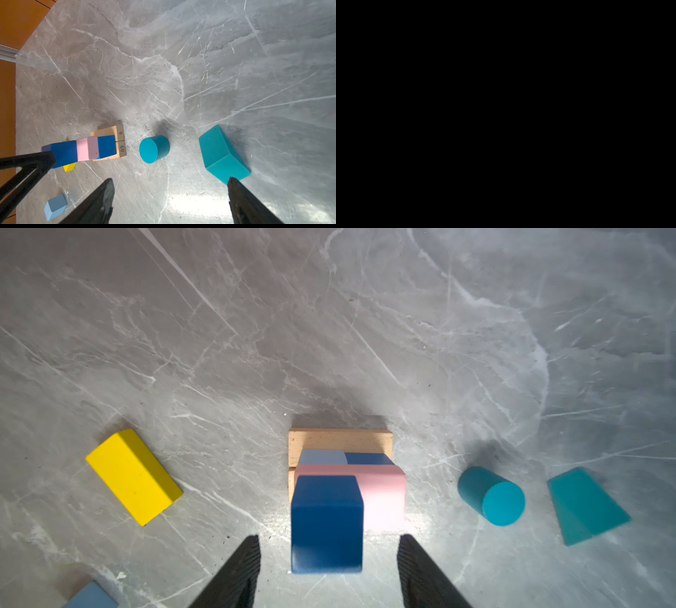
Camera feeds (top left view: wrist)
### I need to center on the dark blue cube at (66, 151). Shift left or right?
left

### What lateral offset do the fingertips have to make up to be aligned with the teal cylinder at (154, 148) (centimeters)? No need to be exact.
2 to the left

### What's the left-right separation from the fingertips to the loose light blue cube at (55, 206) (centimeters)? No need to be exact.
26 to the left

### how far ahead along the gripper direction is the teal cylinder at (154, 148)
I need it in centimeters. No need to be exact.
6

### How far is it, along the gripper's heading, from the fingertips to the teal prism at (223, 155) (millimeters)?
32

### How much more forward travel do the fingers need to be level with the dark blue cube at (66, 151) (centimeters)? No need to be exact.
8

